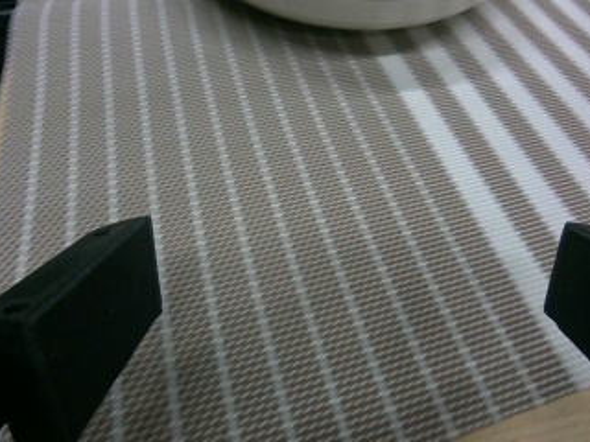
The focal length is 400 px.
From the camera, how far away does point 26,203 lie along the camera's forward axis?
134 mm

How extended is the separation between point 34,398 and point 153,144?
0.346 ft

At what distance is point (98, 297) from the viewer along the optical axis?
0.07 meters

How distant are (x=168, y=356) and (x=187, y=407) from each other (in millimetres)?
14

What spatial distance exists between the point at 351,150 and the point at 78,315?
0.11m

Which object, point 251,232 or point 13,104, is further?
point 13,104

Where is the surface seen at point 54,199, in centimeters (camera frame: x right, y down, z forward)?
(-7.9, -0.7, 13.5)

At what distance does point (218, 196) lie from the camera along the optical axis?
0.447 feet

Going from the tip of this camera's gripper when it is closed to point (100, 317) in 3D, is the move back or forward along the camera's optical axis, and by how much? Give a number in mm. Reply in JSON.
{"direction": "back", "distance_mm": 43}

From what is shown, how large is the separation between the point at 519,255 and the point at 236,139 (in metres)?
0.10

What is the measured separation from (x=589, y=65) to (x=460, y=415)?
6.78 inches

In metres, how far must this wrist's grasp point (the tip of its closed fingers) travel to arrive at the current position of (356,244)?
0.01

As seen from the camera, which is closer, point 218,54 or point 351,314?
point 351,314

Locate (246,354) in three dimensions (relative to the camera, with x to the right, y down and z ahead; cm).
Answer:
(-1.3, 3.6, 10.8)

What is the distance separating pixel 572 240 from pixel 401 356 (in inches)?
2.03

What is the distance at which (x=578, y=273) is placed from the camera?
0.261 ft

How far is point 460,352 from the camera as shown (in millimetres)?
107

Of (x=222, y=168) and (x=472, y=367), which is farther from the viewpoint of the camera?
(x=222, y=168)

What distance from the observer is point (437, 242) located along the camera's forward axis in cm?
12.6

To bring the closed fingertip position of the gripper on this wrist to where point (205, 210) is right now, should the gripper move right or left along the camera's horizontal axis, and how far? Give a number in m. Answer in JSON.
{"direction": "left", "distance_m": 0.045}

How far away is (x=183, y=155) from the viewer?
0.479 feet

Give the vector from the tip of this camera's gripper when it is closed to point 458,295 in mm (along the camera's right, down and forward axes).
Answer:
(33, 15, 3)

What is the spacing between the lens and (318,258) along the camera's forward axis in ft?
0.41

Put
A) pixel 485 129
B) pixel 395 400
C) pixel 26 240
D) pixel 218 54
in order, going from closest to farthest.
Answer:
pixel 395 400 < pixel 26 240 < pixel 485 129 < pixel 218 54

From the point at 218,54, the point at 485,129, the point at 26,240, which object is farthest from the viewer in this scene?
the point at 218,54

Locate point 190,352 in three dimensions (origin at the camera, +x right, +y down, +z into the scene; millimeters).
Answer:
(-28, 35, 109)

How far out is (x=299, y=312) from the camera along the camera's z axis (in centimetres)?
11.4
